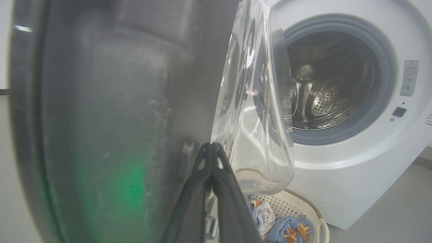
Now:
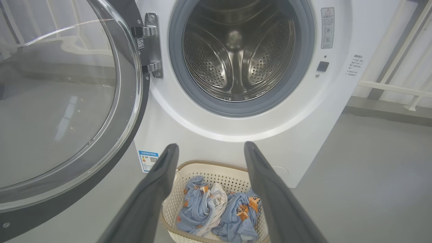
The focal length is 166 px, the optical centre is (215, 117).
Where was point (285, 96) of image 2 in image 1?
[355, 133]
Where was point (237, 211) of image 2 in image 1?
[285, 233]
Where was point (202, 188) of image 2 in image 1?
[253, 202]
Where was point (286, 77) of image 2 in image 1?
[359, 115]
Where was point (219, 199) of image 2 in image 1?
[267, 217]
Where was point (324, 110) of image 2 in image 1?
[395, 155]
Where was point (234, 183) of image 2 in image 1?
[283, 206]
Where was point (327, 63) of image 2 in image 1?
[404, 109]
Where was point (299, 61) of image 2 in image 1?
[375, 103]
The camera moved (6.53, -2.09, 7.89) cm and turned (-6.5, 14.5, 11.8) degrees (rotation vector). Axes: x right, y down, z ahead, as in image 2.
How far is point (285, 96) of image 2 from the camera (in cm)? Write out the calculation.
Same point in image 1: (355, 133)
Lens distortion: small
With the camera's turn undone = (355, 133) rotated by (6.5, -14.5, -11.8) degrees = (294, 92)
Shift in x = 294 - 285 = 9 px, too small to triangulate
Estimated depth ≈ 41.3 cm
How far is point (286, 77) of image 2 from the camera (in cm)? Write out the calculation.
Same point in image 1: (359, 115)
Lens distortion: small
With the camera's turn undone = (359, 115) rotated by (6.5, -14.5, -11.8) degrees = (295, 76)
Shift in x = 295 - 286 = 9 px, too small to triangulate
Estimated depth ≈ 39.5 cm
